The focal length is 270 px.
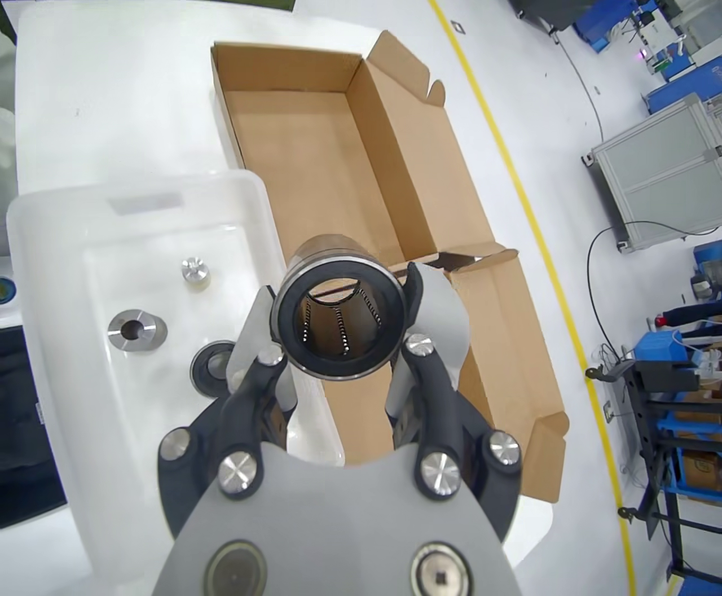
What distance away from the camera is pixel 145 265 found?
294mm

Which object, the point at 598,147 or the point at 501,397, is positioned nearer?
the point at 501,397

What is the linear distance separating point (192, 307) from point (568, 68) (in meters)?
4.486

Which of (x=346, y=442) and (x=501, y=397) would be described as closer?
(x=346, y=442)

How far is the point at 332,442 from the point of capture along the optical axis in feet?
0.785

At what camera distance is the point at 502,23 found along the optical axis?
2281 millimetres

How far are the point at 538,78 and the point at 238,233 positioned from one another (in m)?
3.321

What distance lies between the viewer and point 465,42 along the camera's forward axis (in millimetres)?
1857

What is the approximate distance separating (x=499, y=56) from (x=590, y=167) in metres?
1.314

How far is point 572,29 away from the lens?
3.475 m

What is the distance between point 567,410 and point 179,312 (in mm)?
2024

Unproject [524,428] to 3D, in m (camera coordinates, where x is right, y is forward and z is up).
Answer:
(0.292, 0.441, -0.240)

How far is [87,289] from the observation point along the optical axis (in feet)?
0.879

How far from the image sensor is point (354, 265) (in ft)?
0.317

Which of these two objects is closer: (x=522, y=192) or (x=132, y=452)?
(x=132, y=452)

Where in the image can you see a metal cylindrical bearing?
[338,312]

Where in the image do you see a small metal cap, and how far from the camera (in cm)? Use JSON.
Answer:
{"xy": [193, 272], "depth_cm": 26.7}

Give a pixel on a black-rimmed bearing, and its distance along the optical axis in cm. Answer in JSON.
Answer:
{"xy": [212, 366], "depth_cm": 24.5}

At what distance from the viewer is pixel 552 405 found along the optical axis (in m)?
0.503

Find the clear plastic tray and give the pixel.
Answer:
[51, 226]

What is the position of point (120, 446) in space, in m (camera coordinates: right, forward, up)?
(-0.229, 0.252, -0.158)
